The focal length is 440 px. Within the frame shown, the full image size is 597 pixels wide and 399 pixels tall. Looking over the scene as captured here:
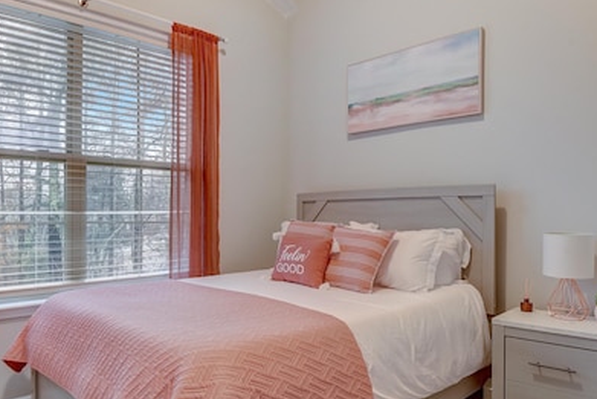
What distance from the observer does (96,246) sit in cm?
277

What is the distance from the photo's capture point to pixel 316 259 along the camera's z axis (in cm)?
264

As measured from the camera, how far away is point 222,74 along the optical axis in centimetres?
352

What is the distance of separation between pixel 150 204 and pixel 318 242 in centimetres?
125

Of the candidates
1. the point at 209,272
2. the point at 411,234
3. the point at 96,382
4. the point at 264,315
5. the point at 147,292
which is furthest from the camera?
the point at 209,272

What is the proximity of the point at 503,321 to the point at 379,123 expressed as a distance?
1.63 meters

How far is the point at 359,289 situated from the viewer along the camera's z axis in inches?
95.6

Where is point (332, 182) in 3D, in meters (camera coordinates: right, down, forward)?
(0.25, -0.12, 3.66)

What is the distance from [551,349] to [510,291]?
62 centimetres

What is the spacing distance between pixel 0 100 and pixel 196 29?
1425mm

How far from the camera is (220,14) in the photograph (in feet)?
11.7

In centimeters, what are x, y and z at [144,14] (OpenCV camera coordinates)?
(-104, -122, 297)

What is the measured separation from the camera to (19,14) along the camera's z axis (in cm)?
247

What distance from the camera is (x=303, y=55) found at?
3.96 meters

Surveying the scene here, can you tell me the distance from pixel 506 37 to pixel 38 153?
9.30 ft

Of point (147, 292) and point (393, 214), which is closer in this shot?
point (147, 292)

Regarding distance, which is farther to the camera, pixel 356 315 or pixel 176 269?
pixel 176 269

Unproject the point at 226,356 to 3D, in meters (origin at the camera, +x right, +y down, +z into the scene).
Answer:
(-0.22, 0.48, 1.30)

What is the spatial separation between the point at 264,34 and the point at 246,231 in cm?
168

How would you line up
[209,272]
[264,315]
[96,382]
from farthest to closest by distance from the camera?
[209,272]
[264,315]
[96,382]

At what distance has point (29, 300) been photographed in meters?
2.44

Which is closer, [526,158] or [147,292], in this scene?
[147,292]

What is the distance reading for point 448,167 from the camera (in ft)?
9.92
